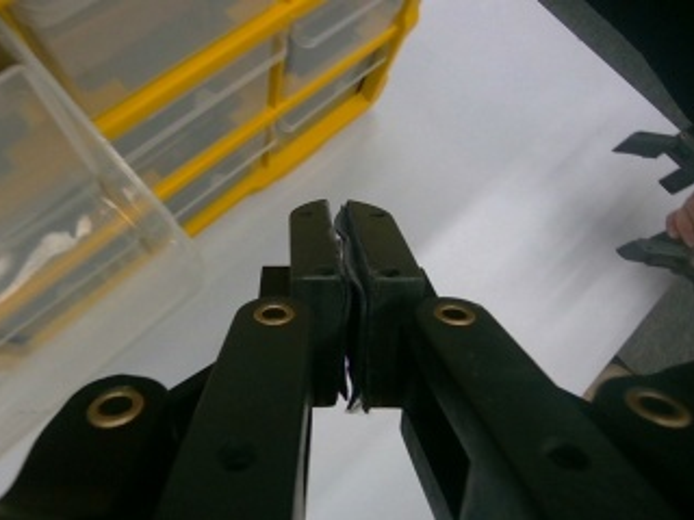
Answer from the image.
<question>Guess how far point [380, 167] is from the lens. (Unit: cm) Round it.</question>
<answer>47</answer>
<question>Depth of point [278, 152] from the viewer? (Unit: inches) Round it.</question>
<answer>16</answer>
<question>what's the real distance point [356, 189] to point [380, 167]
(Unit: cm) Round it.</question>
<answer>4</answer>
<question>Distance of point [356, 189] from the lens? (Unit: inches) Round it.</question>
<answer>18</answer>
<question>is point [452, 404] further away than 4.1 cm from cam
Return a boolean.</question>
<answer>True</answer>
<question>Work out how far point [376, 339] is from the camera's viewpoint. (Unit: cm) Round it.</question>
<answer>9</answer>
